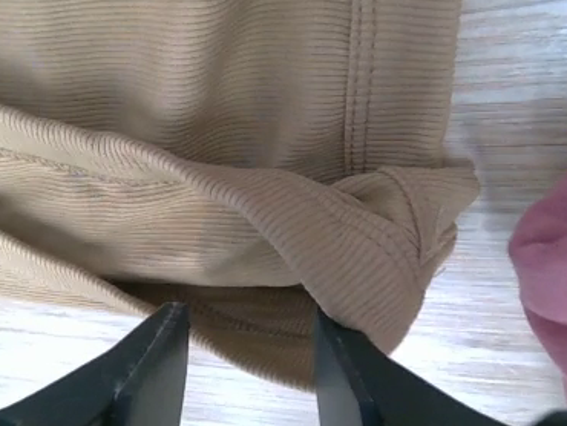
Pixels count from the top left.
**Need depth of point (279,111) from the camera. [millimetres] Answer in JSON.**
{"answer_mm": 148}

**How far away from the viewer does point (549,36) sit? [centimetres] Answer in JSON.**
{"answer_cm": 13.1}

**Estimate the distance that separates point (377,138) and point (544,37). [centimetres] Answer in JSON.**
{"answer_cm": 4.1}

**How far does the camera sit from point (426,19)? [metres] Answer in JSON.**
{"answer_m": 0.132}

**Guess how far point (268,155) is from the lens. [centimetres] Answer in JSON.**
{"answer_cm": 15.4}

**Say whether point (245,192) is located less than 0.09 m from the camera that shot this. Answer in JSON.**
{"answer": false}

